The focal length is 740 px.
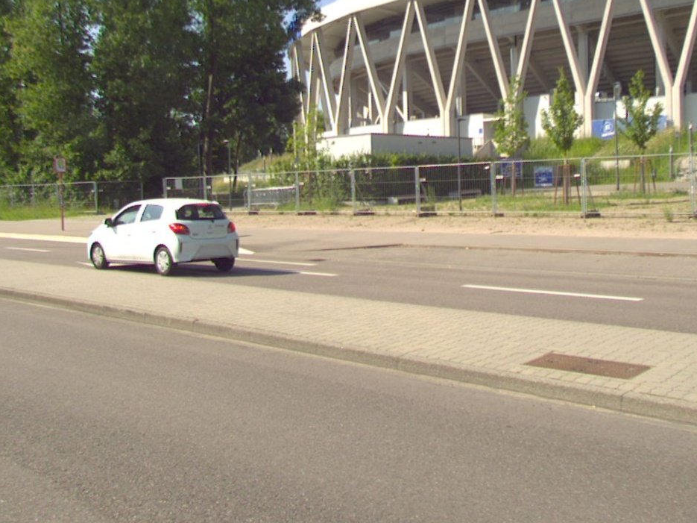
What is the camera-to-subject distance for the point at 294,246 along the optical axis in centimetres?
2179

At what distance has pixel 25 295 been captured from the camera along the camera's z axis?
11512 mm

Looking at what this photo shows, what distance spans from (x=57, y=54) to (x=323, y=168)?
2498 cm

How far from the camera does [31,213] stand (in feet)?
160

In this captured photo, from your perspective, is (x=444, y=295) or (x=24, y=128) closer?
(x=444, y=295)

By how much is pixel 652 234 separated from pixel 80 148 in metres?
39.6

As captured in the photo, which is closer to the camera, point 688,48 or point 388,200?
point 388,200

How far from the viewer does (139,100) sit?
4981 cm

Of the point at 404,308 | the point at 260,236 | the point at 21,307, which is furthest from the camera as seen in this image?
the point at 260,236

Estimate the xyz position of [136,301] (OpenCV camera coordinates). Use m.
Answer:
(-2.91, 0.52, 10.33)

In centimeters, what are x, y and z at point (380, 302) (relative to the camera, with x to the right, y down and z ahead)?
(42, 51, 972)

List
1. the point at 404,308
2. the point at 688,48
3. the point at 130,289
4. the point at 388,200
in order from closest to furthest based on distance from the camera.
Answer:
the point at 404,308 → the point at 130,289 → the point at 388,200 → the point at 688,48

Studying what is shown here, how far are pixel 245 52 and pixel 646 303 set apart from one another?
53.4m

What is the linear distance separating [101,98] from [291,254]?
40139 millimetres

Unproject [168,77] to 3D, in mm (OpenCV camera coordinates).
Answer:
(-11877, -11727, 48193)

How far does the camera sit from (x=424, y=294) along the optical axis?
37.9 feet

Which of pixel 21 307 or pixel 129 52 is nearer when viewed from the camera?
pixel 21 307

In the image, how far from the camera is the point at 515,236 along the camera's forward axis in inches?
808

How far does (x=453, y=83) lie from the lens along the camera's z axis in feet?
255

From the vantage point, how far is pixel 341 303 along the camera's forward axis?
9.69m

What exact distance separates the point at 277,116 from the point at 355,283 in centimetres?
4882

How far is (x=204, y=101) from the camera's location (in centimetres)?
6428

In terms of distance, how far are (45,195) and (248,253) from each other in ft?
142
